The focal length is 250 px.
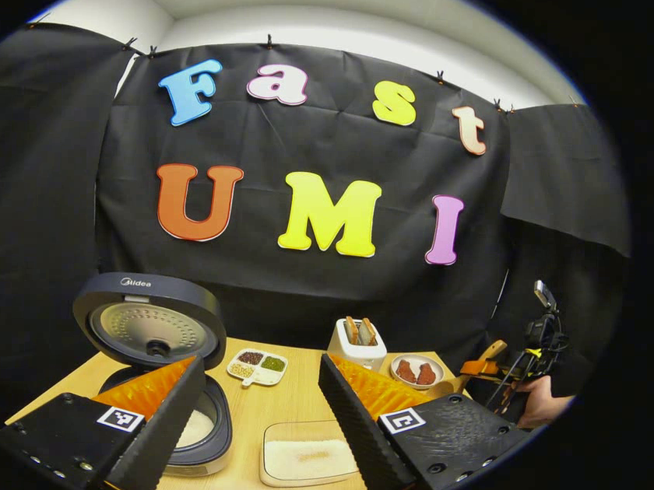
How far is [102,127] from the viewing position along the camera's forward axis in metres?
0.55

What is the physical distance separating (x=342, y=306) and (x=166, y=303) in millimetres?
719

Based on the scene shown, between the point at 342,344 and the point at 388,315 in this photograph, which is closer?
the point at 342,344

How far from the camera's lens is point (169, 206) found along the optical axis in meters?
0.74

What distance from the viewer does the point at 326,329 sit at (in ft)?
2.88

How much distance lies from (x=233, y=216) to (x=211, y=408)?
0.68 m

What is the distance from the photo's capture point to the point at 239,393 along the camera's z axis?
47.1 centimetres

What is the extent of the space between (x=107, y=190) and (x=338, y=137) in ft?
2.92

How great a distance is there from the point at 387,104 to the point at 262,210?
67.8cm

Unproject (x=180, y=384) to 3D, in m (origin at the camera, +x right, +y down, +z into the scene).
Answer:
(-0.067, 0.078, 0.087)

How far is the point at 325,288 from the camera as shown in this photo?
0.87 metres

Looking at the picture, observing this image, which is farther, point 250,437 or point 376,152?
point 376,152

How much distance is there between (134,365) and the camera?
0.29m

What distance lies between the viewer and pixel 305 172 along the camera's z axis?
83.0 centimetres

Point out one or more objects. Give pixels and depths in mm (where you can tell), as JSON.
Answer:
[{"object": "cooker", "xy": [200, 438]}, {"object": "spoon handle", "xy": [493, 351]}, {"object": "table", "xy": [274, 406], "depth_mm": 452}, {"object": "small divided dish", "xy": [257, 364], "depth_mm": 606}]

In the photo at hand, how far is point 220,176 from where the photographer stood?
77.7 cm

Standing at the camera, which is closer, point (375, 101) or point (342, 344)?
point (342, 344)

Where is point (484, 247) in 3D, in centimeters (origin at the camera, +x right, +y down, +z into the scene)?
(67.9, 0.5, 90.6)
